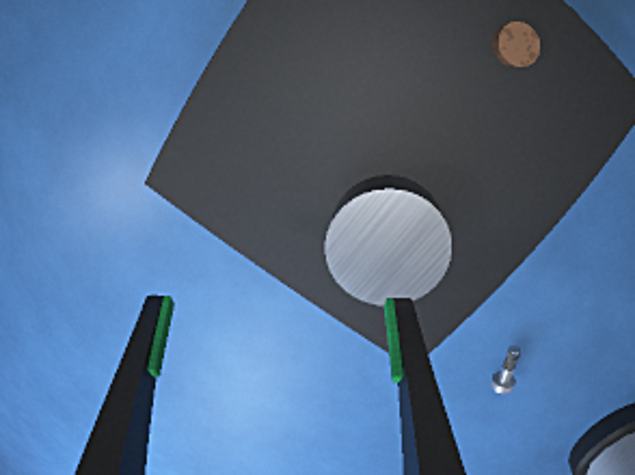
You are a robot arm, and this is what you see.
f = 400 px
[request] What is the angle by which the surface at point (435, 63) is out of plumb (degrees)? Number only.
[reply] 90
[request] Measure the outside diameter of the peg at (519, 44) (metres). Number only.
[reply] 0.015
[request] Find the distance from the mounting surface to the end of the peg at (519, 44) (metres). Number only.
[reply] 0.007
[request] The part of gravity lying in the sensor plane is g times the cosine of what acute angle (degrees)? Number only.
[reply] 66
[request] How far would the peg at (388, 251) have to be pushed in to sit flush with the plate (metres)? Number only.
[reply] 0.019
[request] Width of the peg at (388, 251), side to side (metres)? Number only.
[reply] 0.043
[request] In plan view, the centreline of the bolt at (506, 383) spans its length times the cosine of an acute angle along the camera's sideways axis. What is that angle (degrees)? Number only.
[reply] 89
